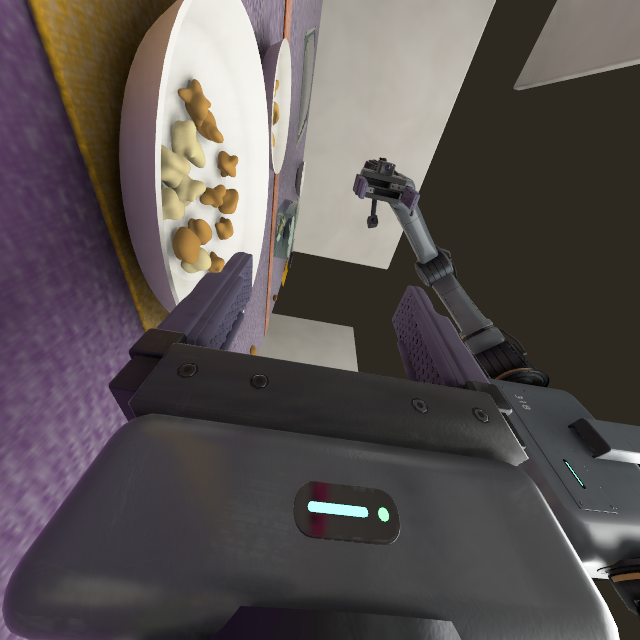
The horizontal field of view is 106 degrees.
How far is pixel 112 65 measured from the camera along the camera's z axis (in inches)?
4.73

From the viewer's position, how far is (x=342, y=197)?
1.837 metres

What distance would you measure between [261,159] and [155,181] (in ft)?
0.792

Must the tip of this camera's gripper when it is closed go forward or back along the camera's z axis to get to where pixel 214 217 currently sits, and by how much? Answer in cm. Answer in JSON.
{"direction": "forward", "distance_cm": 11.5}

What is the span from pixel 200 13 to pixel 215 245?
17.7 cm

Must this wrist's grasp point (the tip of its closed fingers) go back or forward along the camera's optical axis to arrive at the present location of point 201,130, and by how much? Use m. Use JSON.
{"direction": "forward", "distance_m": 0.049}

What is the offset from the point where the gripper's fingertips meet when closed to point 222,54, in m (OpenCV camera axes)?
(-0.083, -0.193, 0.039)

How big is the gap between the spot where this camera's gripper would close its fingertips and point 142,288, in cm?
13.4

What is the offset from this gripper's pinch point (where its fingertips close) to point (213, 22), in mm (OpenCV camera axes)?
(-76, -180, 8)

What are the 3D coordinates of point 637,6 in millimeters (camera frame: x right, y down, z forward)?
(1224, -1209, 922)

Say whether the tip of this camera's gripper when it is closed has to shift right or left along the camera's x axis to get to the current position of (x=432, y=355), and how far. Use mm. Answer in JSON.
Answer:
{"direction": "right", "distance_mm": 44}

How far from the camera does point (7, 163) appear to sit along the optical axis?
0.091 metres

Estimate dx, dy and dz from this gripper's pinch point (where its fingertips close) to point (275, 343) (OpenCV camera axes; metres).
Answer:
(-0.431, 0.245, 2.137)

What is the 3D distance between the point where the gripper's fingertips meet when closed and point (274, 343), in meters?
2.193

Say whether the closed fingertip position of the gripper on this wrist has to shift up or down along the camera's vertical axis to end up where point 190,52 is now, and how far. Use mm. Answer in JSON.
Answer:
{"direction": "up", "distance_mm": 164}

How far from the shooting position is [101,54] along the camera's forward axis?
11.4cm

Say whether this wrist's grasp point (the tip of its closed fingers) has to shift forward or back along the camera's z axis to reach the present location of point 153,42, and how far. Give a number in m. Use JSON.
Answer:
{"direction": "back", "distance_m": 0.044}

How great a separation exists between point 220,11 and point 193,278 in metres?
0.191

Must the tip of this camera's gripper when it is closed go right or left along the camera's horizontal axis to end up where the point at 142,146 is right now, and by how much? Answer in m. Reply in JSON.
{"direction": "left", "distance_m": 0.085}

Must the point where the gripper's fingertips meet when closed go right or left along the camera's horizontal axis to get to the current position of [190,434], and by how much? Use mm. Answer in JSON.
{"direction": "left", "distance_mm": 31}
